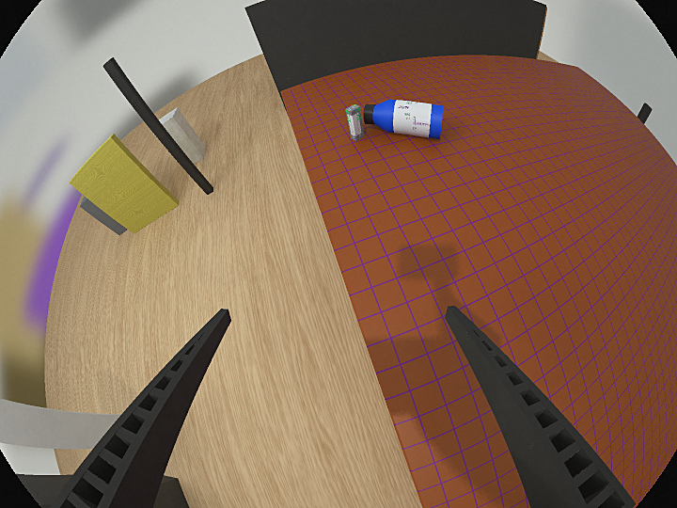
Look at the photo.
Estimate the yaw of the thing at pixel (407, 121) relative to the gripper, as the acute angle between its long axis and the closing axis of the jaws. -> 19 degrees
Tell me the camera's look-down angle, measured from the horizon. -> 62 degrees
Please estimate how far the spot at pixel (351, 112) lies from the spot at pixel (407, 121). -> 2.9 in
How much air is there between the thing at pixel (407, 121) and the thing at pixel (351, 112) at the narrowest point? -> 0.3 in
